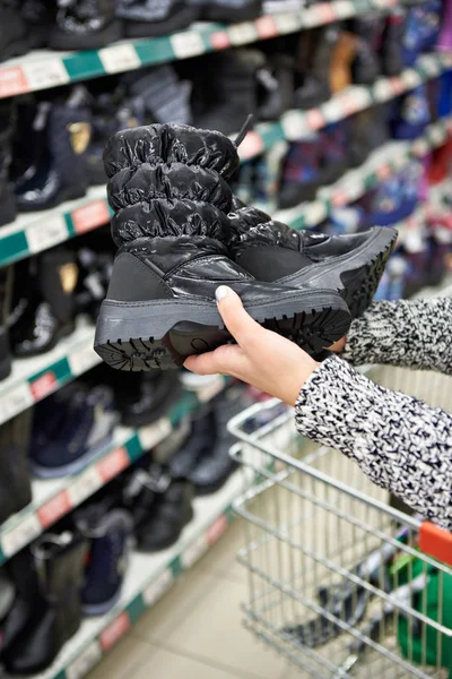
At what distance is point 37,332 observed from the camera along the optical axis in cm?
171

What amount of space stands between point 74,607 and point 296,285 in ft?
3.59

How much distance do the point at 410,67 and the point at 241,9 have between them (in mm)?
1510

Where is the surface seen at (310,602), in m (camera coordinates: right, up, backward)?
(0.15, -0.46, -1.32)

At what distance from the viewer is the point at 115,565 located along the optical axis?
6.23 feet

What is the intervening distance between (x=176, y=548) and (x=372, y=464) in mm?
1338

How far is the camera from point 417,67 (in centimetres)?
335

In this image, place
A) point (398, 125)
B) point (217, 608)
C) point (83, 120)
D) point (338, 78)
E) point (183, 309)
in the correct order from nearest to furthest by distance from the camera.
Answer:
point (183, 309) → point (83, 120) → point (217, 608) → point (338, 78) → point (398, 125)

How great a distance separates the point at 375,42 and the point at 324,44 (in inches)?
18.0

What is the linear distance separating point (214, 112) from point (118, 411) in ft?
3.23

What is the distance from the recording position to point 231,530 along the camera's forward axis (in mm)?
2447

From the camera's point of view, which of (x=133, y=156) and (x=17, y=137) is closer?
(x=133, y=156)

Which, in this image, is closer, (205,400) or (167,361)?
(167,361)

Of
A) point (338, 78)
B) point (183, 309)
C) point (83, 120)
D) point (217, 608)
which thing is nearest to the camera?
point (183, 309)

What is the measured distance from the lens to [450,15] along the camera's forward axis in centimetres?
355

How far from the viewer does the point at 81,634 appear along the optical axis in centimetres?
184

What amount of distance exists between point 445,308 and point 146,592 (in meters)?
1.18

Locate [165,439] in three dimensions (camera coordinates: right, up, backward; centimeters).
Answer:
(-18, -29, -221)

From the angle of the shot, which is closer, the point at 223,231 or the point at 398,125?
the point at 223,231

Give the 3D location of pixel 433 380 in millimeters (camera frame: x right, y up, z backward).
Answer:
(464, -92, -1689)

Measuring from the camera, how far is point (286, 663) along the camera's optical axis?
194 centimetres

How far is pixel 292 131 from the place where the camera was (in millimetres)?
2467

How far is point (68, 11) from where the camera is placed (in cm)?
169
